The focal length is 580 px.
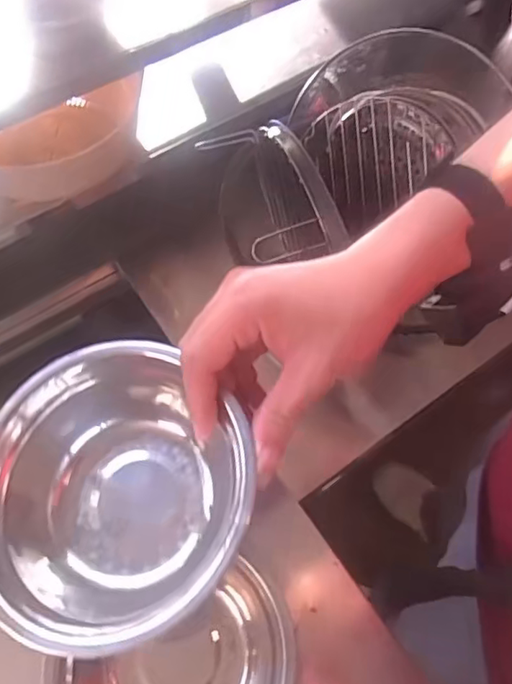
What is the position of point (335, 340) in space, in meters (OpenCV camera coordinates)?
(0.042, -0.004, 0.306)

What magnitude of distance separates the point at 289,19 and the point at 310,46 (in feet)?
0.194

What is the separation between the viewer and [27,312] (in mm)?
803

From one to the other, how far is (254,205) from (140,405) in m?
0.532

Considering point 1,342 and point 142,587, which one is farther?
point 1,342

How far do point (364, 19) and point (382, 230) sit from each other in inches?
35.05

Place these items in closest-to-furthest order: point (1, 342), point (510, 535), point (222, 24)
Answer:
point (510, 535), point (222, 24), point (1, 342)

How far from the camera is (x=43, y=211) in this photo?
66.8 centimetres

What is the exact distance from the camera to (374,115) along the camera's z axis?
23.86 inches

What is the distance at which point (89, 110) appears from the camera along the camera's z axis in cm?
74.4

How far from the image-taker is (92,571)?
1.076ft

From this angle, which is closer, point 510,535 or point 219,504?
point 219,504

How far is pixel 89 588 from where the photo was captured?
325 mm

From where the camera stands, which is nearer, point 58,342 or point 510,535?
point 510,535

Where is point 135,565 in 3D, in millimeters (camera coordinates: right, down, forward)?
(-69, 122, 340)

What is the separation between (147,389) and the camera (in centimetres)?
35.1

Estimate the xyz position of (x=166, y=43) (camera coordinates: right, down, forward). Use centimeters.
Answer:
(-9.4, -31.8, 56.8)

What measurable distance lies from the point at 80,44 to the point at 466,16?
0.695m

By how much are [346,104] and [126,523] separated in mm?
494

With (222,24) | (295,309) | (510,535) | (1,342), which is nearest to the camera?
(295,309)

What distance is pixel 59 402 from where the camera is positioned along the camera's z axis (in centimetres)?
33.9

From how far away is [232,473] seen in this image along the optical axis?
0.321 meters

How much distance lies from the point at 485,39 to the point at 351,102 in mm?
505
